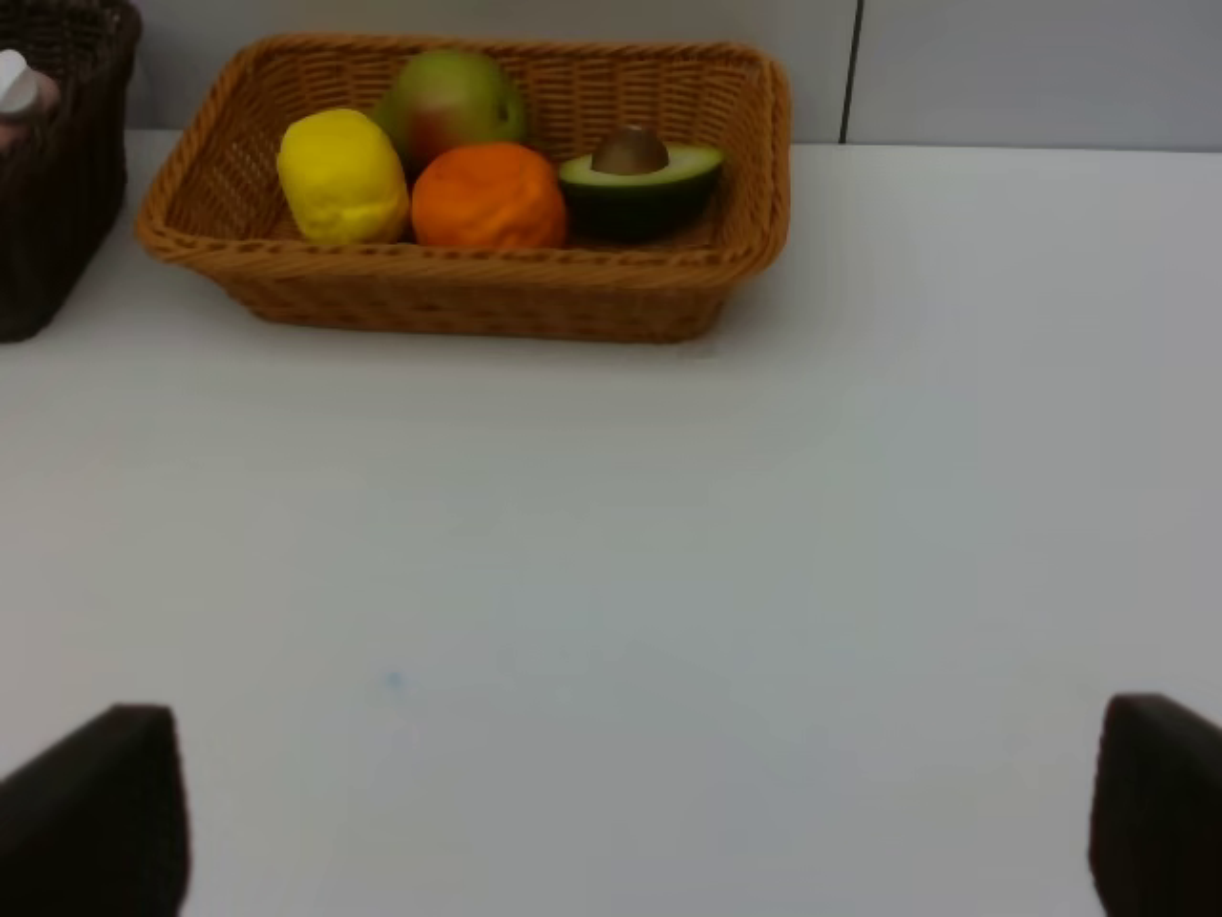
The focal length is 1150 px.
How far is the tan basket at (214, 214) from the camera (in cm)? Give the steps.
Real size ~ 29.5 cm
Opposite edges: (154, 180), (788, 195)
Size in pixels = sqrt((788 - 154)**2 + (195 - 180)**2) = 634 px
Distance = focal length * real size / size in pixels = 1150 * 29.5 / 634 = 53.5 cm
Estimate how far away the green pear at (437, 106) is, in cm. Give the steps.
Real size ~ 7.3 cm
Opposite edges: (379, 123), (514, 84)
Size in pixels = sqrt((514 - 379)**2 + (123 - 84)**2) = 141 px
Distance = focal length * real size / size in pixels = 1150 * 7.3 / 141 = 59.5 cm
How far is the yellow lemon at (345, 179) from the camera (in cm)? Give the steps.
Real size ~ 5.6 cm
Opposite edges: (286, 194), (399, 166)
Size in pixels = sqrt((399 - 286)**2 + (194 - 166)**2) = 116 px
Distance = focal length * real size / size in pixels = 1150 * 5.6 / 116 = 55.5 cm
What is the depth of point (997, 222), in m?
0.621
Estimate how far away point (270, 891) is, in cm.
38.6
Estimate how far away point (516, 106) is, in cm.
59.2
